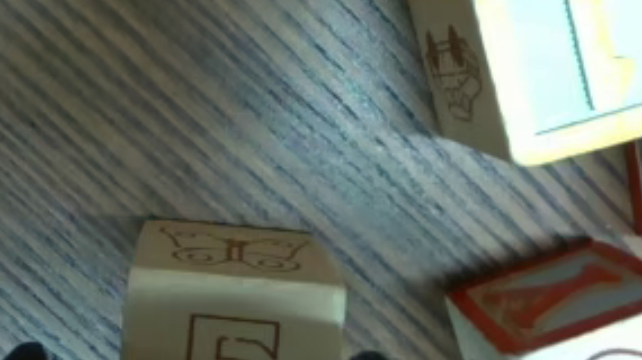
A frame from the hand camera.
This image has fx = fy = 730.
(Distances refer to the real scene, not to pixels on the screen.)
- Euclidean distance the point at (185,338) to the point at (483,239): 63 millimeters
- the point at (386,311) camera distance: 136 millimeters
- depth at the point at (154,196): 126 millimeters
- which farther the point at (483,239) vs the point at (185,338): The point at (483,239)
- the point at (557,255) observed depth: 136 millimeters
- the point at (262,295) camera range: 97 millimeters
